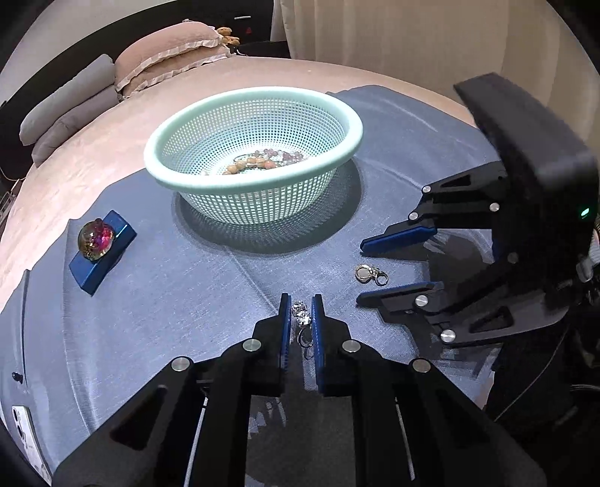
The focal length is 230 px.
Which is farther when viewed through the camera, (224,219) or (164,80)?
(164,80)

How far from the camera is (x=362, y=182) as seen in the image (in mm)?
236

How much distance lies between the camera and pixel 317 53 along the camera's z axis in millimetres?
1122

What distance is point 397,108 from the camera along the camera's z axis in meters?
0.366

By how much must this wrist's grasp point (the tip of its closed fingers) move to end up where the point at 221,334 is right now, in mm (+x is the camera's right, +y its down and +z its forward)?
(-54, 28, 17)

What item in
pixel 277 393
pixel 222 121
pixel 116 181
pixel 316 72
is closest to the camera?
pixel 277 393

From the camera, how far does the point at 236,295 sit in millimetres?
165

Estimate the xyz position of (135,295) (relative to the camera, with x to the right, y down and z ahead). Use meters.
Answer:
(-0.143, 0.044, 0.163)

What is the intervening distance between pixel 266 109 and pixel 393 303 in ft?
0.829

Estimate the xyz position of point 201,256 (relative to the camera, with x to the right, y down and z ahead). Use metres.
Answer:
(-0.082, 0.010, 0.185)

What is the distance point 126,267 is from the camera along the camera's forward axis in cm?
17.9

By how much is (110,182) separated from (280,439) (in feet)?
1.275

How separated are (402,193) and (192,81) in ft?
2.757

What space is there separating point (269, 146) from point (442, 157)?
25.1 centimetres

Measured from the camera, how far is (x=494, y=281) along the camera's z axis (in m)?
0.090

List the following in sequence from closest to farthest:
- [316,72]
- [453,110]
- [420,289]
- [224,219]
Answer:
[420,289] < [224,219] < [453,110] < [316,72]

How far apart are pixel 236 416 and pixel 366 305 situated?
128mm

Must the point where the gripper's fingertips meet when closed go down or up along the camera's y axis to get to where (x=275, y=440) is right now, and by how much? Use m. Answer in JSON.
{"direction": "down", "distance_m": 0.086}

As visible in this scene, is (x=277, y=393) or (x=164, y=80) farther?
(x=164, y=80)

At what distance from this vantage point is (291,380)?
12.9 centimetres

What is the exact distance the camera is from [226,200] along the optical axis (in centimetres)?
14.8

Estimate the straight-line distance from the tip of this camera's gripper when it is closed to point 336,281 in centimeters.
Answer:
5.0

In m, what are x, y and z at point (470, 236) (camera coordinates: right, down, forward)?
(0.180, -0.009, 0.192)

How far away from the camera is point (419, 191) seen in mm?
230

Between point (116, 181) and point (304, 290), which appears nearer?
point (304, 290)

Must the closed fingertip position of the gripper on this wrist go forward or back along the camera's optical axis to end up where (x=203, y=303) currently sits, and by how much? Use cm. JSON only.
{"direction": "forward", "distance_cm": 3.1}

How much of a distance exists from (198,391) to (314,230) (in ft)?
0.519
